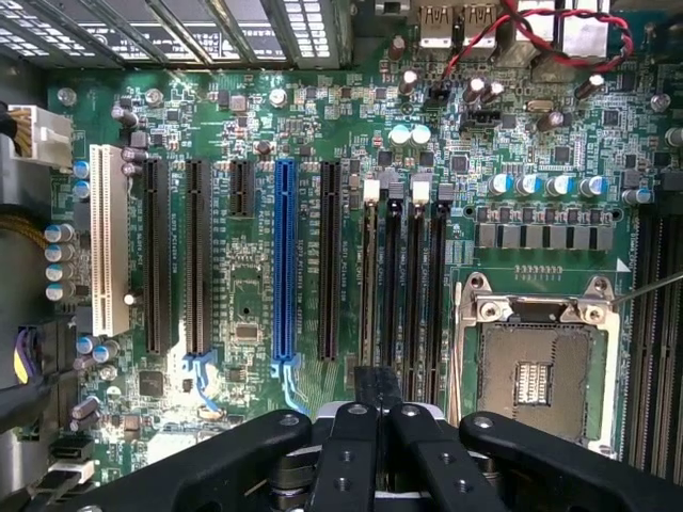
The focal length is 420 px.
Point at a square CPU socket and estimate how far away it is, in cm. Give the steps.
Pixel: (533, 373)
Opposite edges: (479, 380), (587, 383)
Size in pixels = √((587 − 479)² + (383 − 380)²) = 108 px
Physical size ≈ 5.0 cm
Distance from the camera = focal length × physical size / size in pixels = 420 × 5.0 / 108 = 19.4 cm
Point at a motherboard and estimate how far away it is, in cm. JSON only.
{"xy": [256, 138], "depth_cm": 19.1}
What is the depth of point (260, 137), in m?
0.191
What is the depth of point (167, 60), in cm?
18.5
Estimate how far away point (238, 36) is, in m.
0.164
